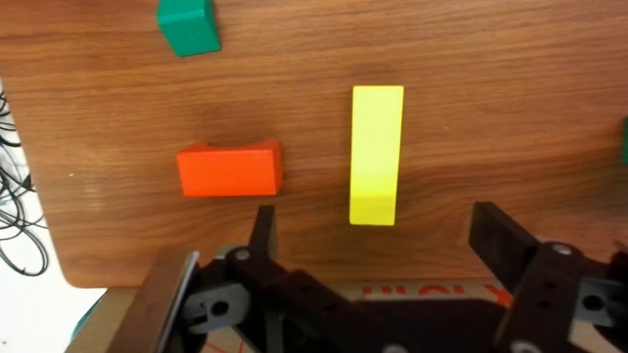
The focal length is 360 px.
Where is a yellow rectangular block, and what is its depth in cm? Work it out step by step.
Position in the image: (378, 99)
Edge pixels: (374, 224), (378, 86)
Span in the image = √((378 − 374)² + (224 − 86)²) = 138 px
Actual span ≈ 9.0 cm
Distance from the camera = focal length × actual span / span in the image = 360 × 9.0 / 138 = 23.5 cm
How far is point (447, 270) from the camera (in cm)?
27.1
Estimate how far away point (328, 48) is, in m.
0.230
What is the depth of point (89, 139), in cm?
26.1
